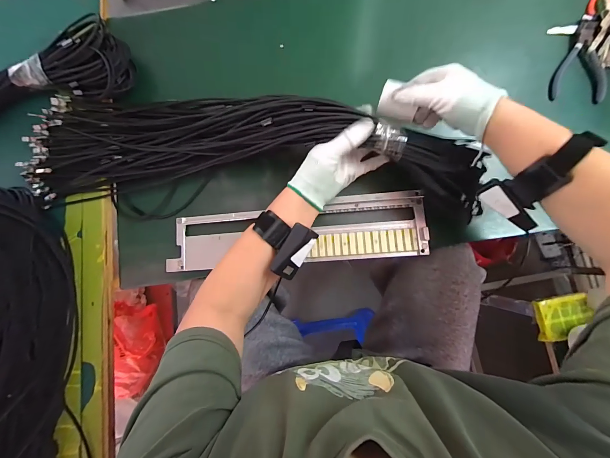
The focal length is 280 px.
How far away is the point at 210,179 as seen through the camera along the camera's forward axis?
1.586 feet

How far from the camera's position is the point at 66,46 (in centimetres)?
45.1

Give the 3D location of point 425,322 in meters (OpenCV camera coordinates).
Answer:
(0.189, 0.146, 0.432)

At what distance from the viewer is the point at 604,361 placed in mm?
209

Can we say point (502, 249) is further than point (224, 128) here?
Yes

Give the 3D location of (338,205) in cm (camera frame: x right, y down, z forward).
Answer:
(5.3, -3.7, 44.3)

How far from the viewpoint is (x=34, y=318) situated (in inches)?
15.68

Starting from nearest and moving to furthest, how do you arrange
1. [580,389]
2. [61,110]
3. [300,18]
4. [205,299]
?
[580,389], [205,299], [61,110], [300,18]

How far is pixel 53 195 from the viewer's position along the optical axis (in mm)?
460

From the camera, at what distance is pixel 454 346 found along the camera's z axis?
42.7 centimetres

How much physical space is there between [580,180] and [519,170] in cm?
5.1

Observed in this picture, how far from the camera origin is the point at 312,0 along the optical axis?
0.536 metres

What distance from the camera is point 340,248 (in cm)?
43.5

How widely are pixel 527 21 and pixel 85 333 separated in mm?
879

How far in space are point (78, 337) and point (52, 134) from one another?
34.2 cm

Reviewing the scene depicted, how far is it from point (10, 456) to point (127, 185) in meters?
0.404

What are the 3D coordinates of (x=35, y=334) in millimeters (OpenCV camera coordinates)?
(-388, 151, 398)

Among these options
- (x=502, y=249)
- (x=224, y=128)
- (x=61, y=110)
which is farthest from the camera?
(x=502, y=249)

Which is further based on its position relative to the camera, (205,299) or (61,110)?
(61,110)

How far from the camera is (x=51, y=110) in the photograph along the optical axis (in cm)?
47.4

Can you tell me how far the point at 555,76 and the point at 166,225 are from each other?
67.0cm

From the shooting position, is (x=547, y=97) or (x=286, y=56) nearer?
(x=547, y=97)

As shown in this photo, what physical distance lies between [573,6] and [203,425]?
29.67 inches
